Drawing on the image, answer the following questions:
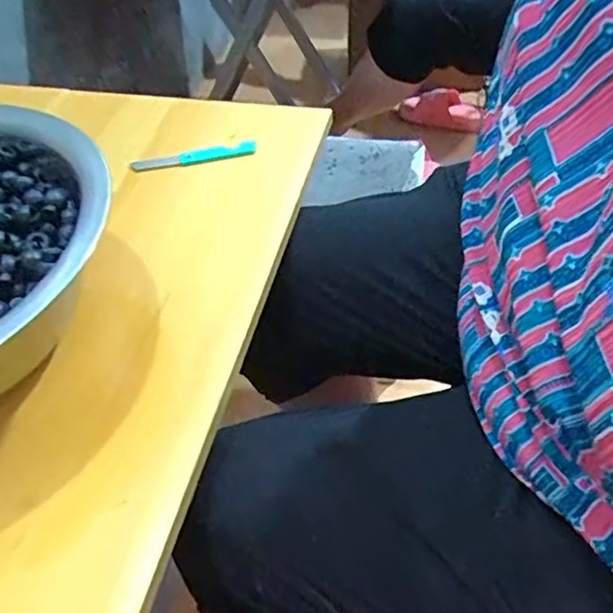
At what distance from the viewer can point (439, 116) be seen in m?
1.486

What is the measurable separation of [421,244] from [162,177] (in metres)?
0.239

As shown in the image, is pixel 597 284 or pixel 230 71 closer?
pixel 597 284

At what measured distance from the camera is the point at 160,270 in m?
0.463

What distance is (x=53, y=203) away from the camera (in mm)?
394

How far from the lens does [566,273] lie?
0.233 metres

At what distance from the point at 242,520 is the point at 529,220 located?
0.237 metres

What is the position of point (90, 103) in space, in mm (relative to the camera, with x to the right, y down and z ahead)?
(-235, -221, 655)

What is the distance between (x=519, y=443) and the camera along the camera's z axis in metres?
0.308

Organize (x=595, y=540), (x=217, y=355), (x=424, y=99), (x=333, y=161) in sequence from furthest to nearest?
(x=424, y=99) > (x=333, y=161) > (x=217, y=355) > (x=595, y=540)

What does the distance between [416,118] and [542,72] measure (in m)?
1.269

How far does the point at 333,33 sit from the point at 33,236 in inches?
65.29

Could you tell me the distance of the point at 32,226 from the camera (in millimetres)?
390

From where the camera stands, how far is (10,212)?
399 mm

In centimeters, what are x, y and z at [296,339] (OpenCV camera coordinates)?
(-0.8, 2.6, 48.1)

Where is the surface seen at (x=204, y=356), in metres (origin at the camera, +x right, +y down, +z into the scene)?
(-0.070, 0.034, 0.410)

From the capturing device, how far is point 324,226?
1.722 ft

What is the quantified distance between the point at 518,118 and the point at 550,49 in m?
0.036

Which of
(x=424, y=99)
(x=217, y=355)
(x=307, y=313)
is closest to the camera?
(x=217, y=355)

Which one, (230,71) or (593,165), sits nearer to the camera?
(593,165)

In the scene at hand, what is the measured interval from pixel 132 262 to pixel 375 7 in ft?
4.210

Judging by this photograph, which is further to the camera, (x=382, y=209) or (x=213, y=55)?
(x=213, y=55)

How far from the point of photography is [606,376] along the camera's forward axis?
20.5cm
